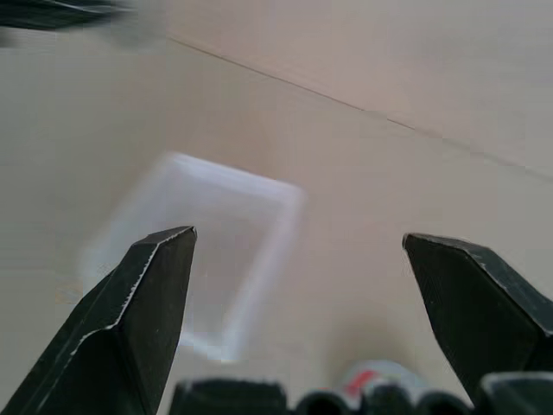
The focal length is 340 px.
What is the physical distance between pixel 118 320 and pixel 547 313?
0.247ft

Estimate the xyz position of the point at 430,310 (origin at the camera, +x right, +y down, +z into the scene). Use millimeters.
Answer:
(42, 27, 90)

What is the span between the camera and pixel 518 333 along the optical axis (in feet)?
0.202

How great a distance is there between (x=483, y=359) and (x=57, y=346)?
0.269ft

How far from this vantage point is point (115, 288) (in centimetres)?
6.4

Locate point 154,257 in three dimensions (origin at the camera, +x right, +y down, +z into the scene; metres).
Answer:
(-0.025, 0.010, 0.071)

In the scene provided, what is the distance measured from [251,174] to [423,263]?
0.192 metres

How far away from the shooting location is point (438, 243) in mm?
85

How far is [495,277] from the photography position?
67mm

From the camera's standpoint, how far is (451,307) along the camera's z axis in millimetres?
80

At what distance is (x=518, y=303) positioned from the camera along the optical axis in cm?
6.2

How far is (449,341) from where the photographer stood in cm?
8.2

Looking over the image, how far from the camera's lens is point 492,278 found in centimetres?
6.7

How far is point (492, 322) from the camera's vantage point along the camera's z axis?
0.220 feet

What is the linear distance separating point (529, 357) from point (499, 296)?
11 mm

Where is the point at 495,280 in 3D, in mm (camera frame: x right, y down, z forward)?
(44, 14, 66)

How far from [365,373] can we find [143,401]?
140mm
